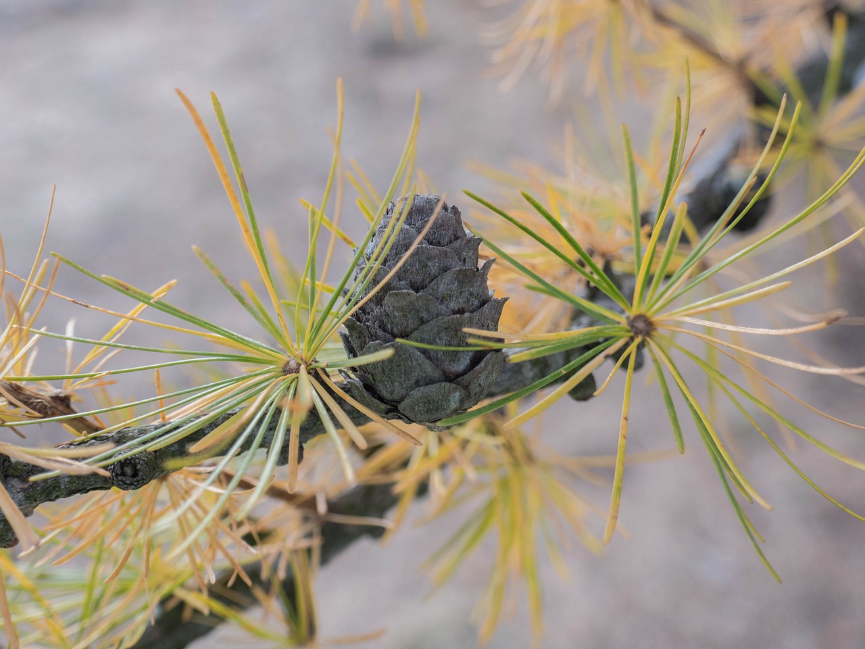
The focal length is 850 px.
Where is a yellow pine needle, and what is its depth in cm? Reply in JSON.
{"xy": [237, 207], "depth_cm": 9.4}
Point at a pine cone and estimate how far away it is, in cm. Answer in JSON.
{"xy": [426, 319], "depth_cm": 9.0}
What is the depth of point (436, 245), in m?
0.091
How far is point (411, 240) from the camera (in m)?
0.091
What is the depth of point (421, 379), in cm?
9.1
